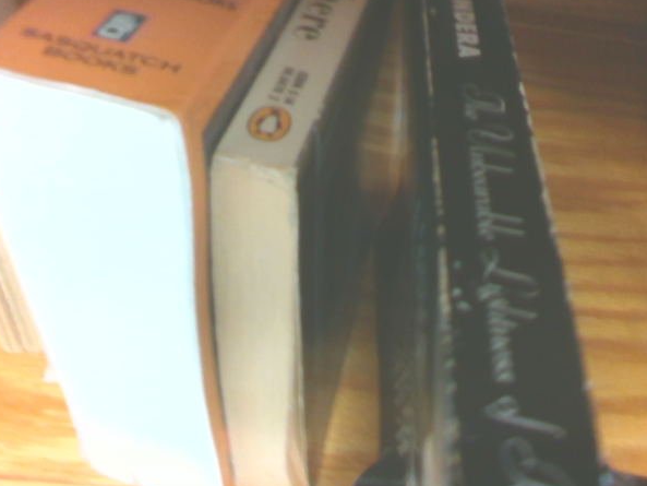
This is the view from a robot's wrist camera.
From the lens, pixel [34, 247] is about 135 millimetres away.
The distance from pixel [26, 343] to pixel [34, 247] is 122 millimetres.
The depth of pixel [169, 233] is 124 millimetres.
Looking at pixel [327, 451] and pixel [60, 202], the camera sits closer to pixel [60, 202].
